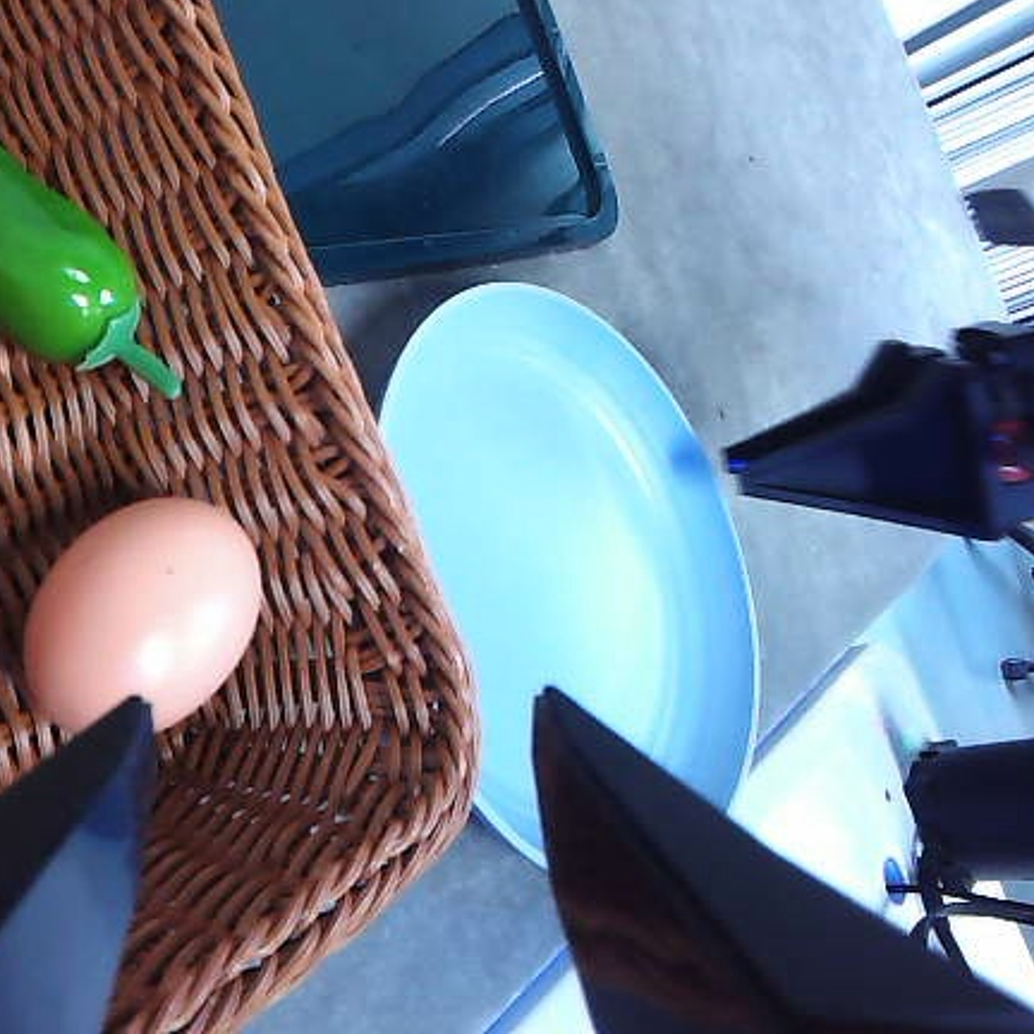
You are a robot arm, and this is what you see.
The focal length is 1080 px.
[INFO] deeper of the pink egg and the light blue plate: light blue plate
